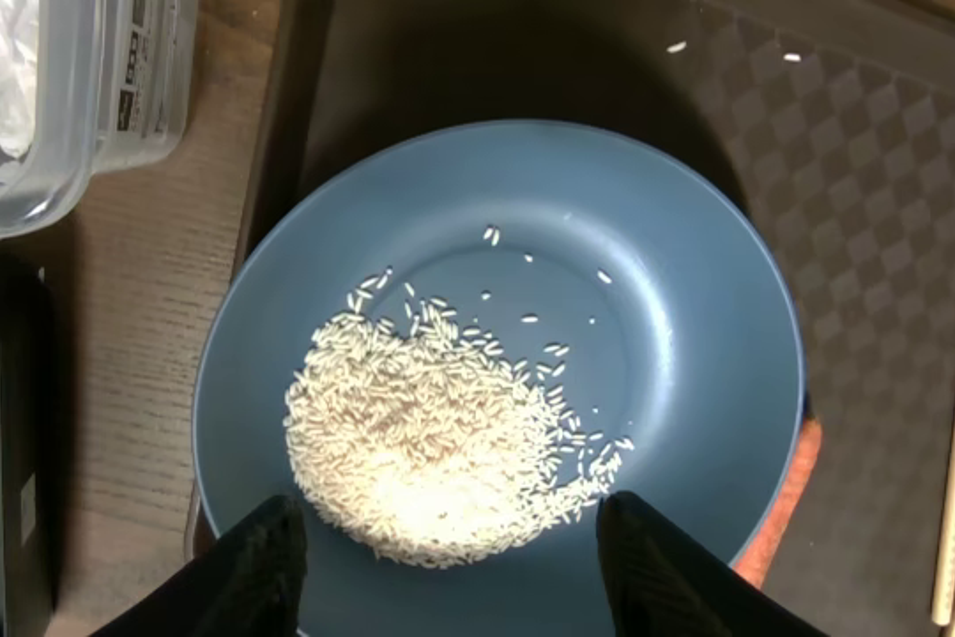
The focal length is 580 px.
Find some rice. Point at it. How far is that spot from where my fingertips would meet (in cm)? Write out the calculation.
Where the fingertips would meet: at (447, 522), depth ≈ 9.5 cm
Rice: at (434, 407), depth ≈ 22.2 cm
Forward = object depth − fingertip depth = 22.2 − 9.5 = 12.7 cm
Right of the fingertips ≈ -0.7 cm
Down from the fingertips ≈ 0.0 cm
Straight-line distance = √(forward² + right² + down²) = √(12.7² + (-0.7)² + 0.0²) = 12.7 cm
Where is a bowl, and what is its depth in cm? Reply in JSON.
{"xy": [681, 319], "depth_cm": 21.8}
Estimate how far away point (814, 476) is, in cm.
26.8
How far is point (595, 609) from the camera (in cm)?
23.3
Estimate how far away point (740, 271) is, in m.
0.188
